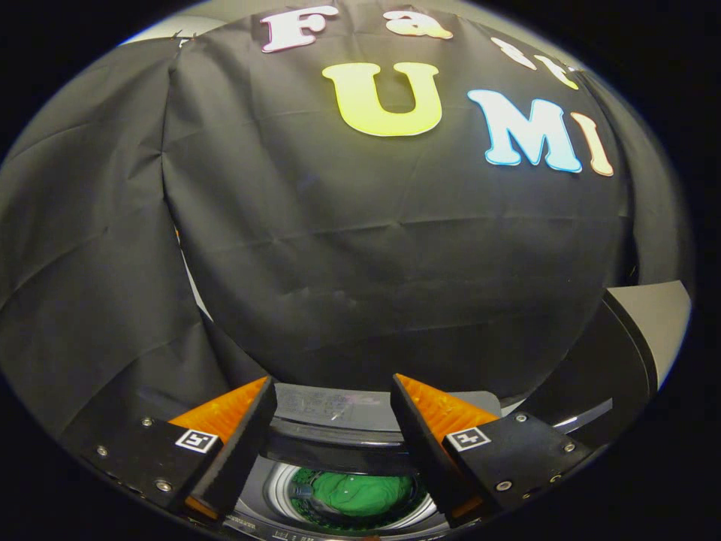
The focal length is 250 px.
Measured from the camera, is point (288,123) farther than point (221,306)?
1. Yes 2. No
2. No
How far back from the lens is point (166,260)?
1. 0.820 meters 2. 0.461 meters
2. 0.461 meters
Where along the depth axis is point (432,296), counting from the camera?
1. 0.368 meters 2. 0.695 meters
2. 0.695 meters
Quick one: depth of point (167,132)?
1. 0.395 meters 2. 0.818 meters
1. 0.395 meters
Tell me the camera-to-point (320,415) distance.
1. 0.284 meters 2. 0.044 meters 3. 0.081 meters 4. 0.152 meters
1. 0.284 meters
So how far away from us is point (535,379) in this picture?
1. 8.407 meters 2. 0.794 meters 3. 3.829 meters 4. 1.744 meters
2. 0.794 meters
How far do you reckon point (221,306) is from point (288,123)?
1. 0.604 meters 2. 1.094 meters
1. 0.604 meters
